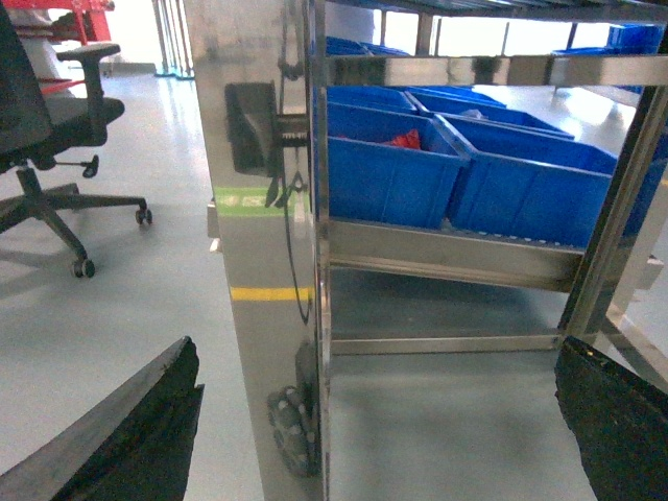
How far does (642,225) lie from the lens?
735mm

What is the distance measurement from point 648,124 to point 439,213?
0.38 metres

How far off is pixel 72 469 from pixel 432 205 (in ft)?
2.82

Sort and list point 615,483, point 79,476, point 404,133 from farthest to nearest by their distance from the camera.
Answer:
1. point 404,133
2. point 615,483
3. point 79,476

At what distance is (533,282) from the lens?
938 mm

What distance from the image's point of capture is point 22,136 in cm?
109.2

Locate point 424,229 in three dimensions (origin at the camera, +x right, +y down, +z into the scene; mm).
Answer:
(167, -64, 862)

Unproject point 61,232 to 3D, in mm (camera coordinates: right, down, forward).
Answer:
(-866, -87, 1289)

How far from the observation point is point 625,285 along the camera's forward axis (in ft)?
2.60

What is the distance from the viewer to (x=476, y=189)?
34.23 inches

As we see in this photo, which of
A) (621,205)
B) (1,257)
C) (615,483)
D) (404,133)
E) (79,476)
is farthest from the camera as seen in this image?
(1,257)

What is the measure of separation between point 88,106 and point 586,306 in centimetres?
149.9

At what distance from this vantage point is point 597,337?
2.802 feet

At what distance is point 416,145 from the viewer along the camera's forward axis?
1.08 metres

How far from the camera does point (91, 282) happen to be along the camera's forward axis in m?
1.25

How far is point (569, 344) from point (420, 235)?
77.2 centimetres

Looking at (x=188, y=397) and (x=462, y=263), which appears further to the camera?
(x=462, y=263)

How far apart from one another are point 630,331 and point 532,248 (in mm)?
234

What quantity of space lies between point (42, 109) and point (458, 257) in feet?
3.72

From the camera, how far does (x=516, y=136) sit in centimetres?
113.9

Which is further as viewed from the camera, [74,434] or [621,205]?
[621,205]

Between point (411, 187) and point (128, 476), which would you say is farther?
point (411, 187)

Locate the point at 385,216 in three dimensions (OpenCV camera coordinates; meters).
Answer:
(0.090, -0.092, 0.886)
